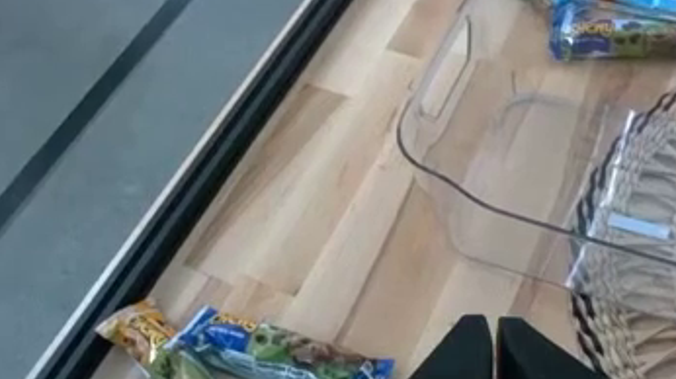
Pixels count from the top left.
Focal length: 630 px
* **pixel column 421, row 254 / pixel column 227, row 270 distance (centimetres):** 13
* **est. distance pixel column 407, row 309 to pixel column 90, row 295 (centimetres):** 21
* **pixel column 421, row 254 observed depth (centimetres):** 41
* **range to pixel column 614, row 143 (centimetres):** 42
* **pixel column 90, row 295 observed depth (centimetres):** 44
